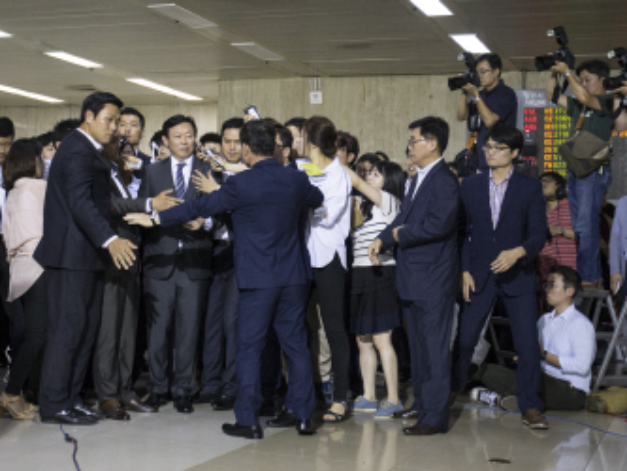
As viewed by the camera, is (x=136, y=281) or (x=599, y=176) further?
(x=599, y=176)

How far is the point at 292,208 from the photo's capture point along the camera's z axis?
4575 mm

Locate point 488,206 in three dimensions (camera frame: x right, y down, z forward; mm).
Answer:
(932, -156, 5244)

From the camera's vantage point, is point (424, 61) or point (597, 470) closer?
point (597, 470)

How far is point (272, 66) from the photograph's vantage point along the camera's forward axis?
11.8 metres

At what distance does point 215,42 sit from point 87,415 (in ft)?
20.4

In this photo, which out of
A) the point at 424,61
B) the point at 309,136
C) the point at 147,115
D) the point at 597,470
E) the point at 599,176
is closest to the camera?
the point at 597,470

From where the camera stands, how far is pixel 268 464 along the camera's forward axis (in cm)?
406

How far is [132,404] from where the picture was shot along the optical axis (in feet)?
16.7

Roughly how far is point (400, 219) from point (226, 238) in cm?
95

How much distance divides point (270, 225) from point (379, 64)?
24.5ft

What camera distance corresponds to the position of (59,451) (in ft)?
13.4

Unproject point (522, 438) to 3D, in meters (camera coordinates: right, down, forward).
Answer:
(1.04, 1.01, 4.89)

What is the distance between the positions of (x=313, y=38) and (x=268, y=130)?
5594 millimetres

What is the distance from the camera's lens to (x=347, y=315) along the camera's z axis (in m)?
5.53

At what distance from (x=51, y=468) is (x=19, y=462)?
184mm

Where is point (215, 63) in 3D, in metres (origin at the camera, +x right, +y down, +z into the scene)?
(-1.19, -2.10, 11.71)

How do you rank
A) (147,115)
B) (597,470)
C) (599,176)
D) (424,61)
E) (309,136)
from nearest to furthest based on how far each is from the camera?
(597,470) → (309,136) → (599,176) → (424,61) → (147,115)

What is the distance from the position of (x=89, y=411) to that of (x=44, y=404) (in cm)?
23

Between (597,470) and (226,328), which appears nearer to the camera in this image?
(597,470)

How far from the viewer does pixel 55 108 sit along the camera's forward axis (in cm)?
1661

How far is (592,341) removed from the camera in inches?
226

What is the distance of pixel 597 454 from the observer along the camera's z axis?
4586 mm
